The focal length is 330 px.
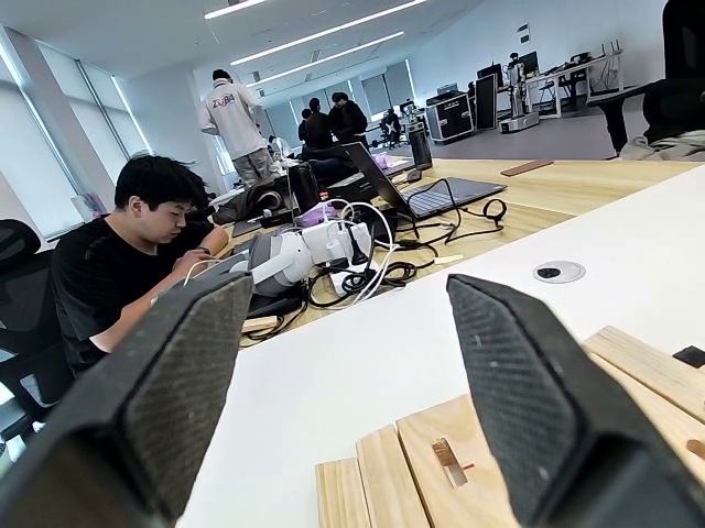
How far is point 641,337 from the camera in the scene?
0.314 m

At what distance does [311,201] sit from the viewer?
1193 millimetres

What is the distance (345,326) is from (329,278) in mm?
162

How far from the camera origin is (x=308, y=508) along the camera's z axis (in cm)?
26.5

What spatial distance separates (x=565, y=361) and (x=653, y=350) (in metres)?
0.304

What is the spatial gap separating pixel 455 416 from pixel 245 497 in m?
0.195

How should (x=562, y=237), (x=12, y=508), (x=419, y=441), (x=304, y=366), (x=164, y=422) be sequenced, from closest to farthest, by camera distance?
(x=12, y=508), (x=164, y=422), (x=419, y=441), (x=304, y=366), (x=562, y=237)

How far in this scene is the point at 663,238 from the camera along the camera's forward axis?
17.51 inches

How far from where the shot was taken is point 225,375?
0.083 meters

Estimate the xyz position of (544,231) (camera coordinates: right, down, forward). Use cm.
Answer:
(33.2, -7.0, 57.2)

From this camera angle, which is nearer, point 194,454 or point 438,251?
point 194,454

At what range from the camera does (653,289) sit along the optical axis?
1.196 ft

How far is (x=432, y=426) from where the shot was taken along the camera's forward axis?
10.49 inches

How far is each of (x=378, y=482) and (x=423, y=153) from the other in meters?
1.453

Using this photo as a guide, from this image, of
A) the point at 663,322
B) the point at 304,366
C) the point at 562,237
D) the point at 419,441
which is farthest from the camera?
the point at 562,237

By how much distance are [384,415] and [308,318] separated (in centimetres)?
27.6

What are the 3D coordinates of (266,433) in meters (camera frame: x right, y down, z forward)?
(-0.089, 0.171, 0.353)

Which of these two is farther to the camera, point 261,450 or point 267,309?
point 267,309

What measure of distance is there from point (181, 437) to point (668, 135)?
6.247ft

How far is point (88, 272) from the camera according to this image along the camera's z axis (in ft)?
2.888

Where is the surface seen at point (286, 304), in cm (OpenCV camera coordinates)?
(-11.4, 5.7, 59.9)

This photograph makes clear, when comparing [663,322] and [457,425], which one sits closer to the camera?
[457,425]

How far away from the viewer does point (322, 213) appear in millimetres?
1072
